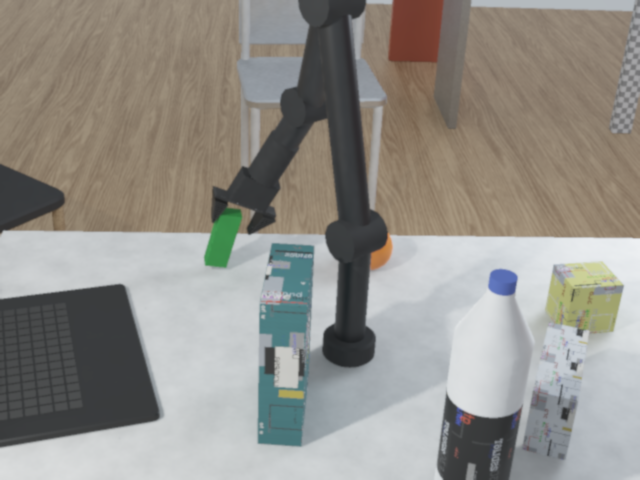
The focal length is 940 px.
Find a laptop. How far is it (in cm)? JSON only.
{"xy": [71, 365], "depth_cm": 132.2}
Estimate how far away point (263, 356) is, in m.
1.147
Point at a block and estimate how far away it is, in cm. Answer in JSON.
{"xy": [223, 238], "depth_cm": 154.1}
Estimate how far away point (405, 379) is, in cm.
134.8
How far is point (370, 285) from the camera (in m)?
1.571
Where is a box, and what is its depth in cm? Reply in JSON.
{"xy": [584, 296], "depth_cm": 143.3}
